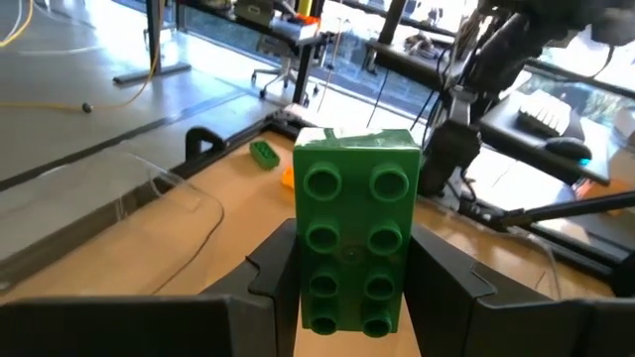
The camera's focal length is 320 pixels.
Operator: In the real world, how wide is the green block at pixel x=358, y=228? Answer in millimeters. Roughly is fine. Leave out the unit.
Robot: 31
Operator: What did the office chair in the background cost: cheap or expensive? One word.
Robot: Can't tell
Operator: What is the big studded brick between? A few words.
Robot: The two black gripper fingers
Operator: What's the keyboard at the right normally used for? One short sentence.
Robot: It's used for typing text and commands into a computer.
